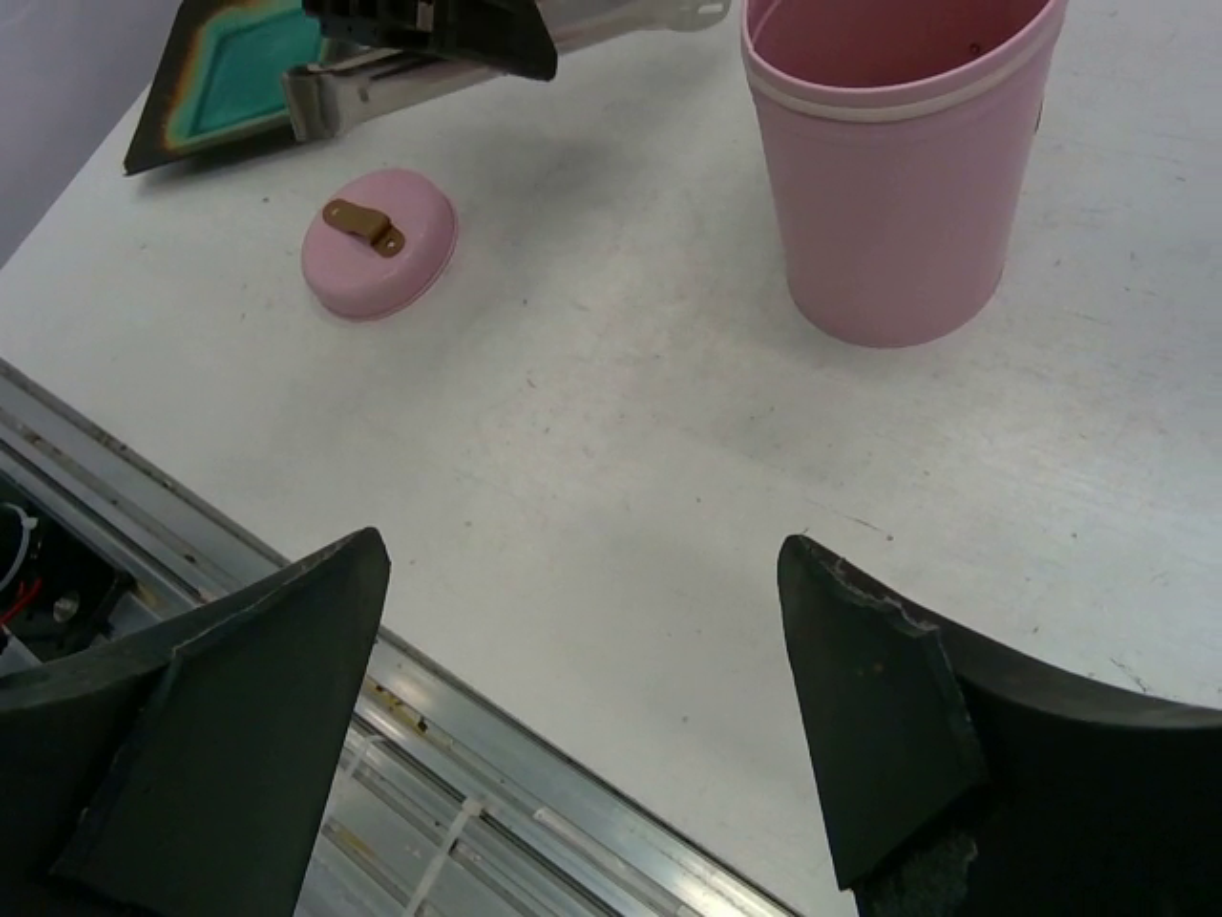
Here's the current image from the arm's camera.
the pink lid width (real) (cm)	10.4
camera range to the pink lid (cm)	47.1
